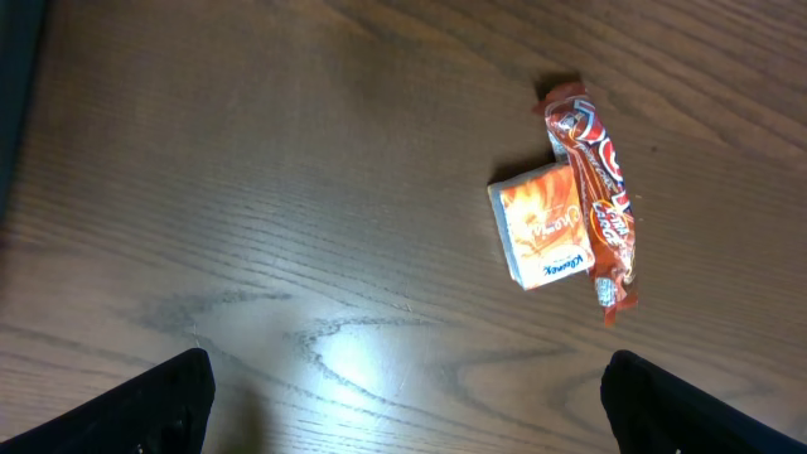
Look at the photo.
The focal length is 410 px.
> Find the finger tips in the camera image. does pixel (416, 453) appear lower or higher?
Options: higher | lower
lower
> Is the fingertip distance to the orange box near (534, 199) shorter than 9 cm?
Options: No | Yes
No
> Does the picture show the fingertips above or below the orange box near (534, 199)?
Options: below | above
below
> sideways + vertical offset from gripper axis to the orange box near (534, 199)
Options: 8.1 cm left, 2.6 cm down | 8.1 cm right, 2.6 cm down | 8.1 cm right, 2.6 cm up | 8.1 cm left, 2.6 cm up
8.1 cm right, 2.6 cm down
